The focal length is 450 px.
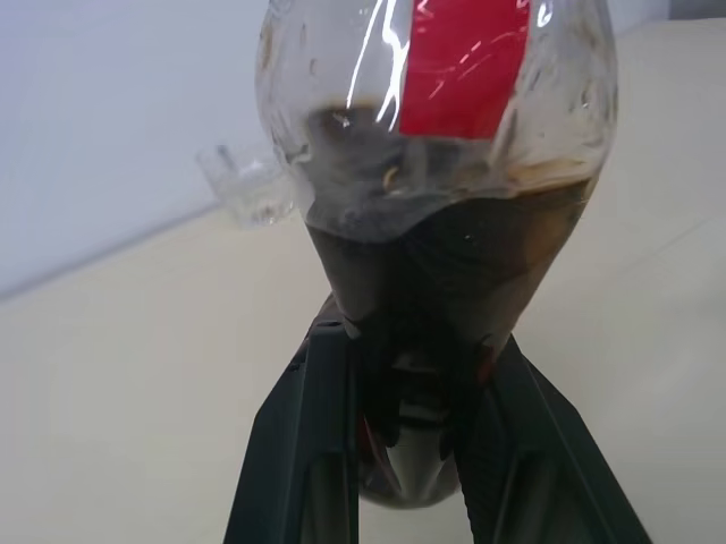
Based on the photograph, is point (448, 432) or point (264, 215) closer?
point (448, 432)

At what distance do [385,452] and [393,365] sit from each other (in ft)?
0.069

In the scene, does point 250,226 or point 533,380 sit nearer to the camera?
point 533,380

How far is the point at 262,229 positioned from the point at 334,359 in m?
0.391

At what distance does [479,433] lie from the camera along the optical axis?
0.069 m

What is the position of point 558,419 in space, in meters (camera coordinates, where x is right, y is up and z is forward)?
(0.029, -0.021, 0.065)

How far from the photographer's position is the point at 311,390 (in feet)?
0.219

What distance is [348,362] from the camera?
0.072 meters

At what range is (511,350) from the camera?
78mm

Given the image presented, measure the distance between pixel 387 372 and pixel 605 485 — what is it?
33 mm

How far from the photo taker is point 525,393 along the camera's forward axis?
0.068 m

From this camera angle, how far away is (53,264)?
1.569 feet

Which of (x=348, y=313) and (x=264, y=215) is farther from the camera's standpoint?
(x=264, y=215)

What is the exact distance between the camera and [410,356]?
2.50 inches

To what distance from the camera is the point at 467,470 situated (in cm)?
7.3

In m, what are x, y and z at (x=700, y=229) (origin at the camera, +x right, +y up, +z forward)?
(0.216, 0.030, 0.280)

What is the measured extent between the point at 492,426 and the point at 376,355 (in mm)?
20

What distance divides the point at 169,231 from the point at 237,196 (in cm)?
12.3

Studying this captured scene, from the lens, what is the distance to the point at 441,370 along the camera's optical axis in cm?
6.4

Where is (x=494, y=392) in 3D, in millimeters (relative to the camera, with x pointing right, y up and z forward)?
(20, -18, 68)
